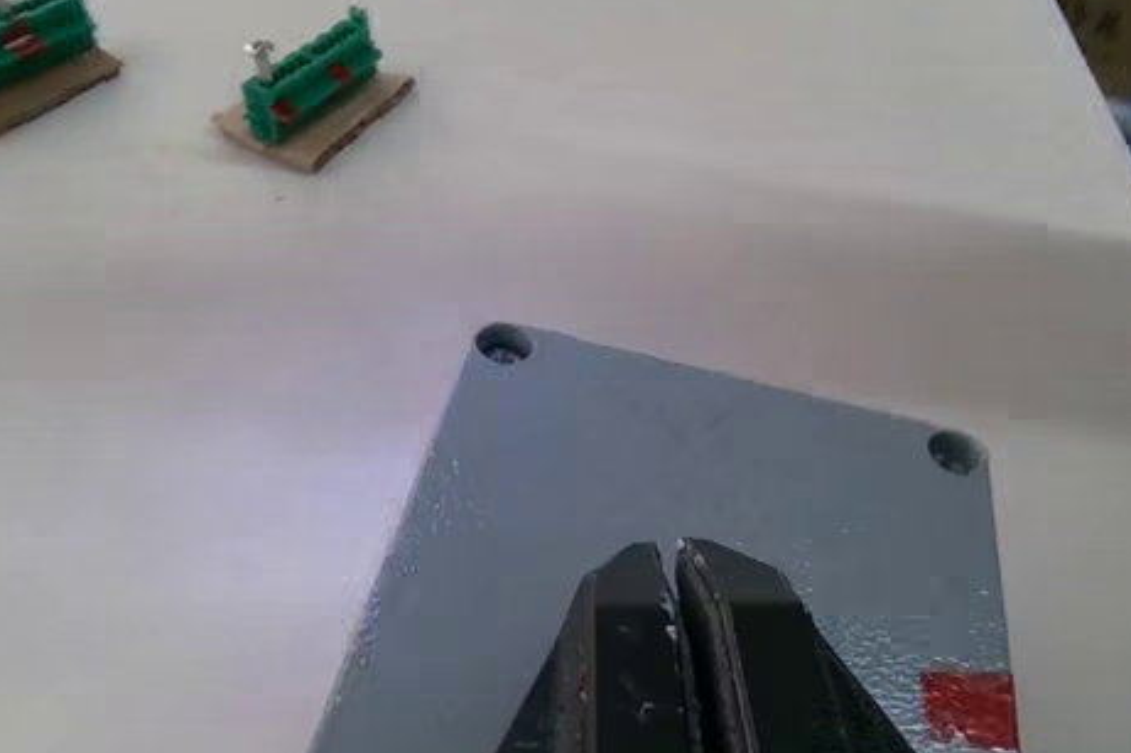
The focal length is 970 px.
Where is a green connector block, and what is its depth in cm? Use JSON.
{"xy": [312, 79], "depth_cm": 23.5}
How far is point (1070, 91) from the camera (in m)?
0.32
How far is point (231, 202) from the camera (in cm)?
22.7
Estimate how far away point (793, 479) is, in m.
0.12
